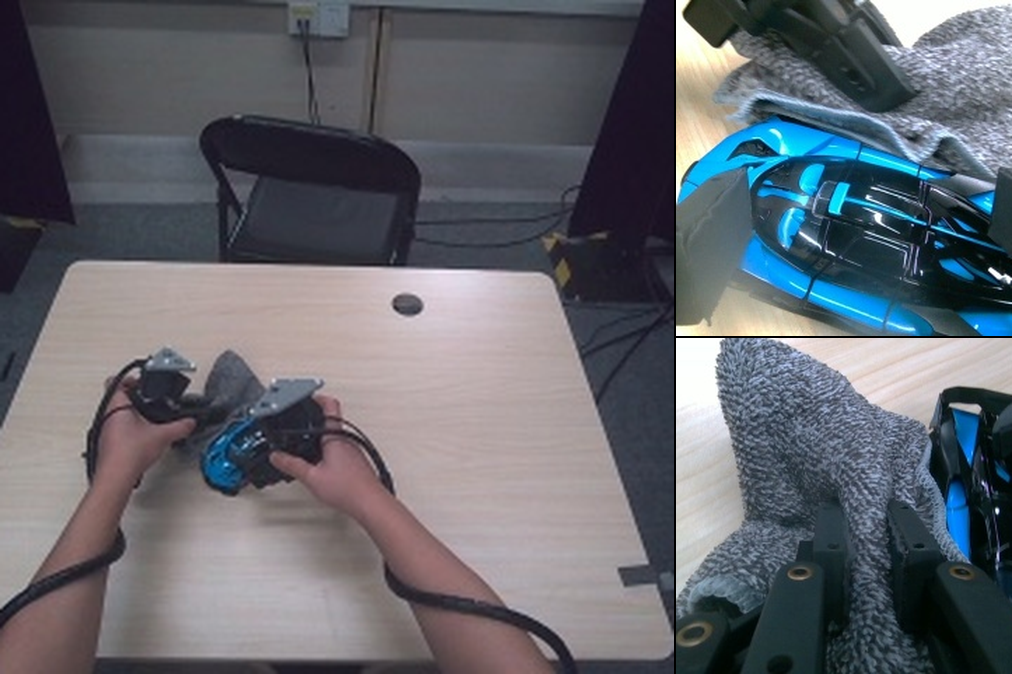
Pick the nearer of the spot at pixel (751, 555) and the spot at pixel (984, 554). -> spot at pixel (751, 555)
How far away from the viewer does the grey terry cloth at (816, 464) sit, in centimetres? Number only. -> 9.0
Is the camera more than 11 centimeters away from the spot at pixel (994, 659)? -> No.
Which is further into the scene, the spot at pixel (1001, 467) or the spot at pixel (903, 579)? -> spot at pixel (1001, 467)
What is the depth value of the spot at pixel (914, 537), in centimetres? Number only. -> 7.4
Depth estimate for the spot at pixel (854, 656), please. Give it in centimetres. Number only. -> 7.0
